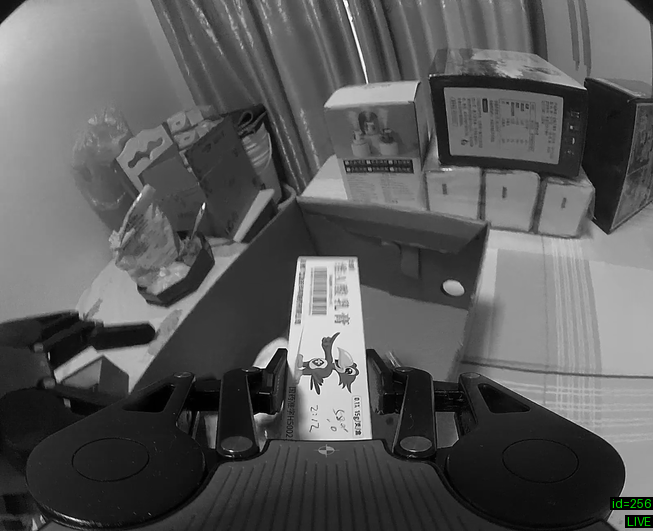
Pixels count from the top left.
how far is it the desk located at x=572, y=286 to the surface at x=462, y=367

19.4 centimeters

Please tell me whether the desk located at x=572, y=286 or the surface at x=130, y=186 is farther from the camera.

the surface at x=130, y=186

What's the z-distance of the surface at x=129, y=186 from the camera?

107.4 centimeters

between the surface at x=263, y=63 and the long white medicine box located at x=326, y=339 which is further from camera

the surface at x=263, y=63

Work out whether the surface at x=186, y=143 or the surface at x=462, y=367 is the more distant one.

the surface at x=186, y=143

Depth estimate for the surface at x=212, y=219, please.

107.4 centimeters

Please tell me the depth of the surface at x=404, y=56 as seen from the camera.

102.9 centimeters

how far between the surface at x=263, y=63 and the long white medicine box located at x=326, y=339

153.0 centimeters

